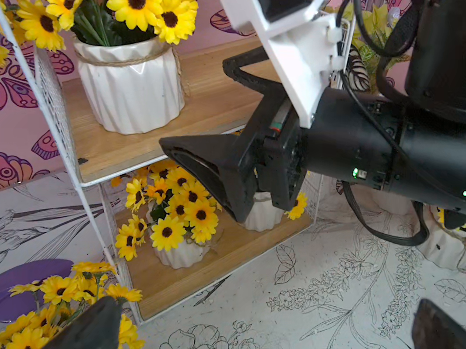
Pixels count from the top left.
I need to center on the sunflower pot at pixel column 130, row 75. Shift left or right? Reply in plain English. With respect to the fingers, the sunflower pot at pixel column 130, row 75 is located on the left.
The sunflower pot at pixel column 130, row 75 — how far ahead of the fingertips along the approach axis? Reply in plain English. The axial distance from the jaws to the sunflower pot at pixel column 130, row 75 is 18.9 cm.
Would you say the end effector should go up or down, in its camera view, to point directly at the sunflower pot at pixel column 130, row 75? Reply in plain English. In this camera frame, the fingers aim at the sunflower pot at pixel column 130, row 75 once they move up.
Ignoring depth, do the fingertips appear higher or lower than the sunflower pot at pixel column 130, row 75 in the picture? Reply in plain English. The fingertips are lower in the picture.
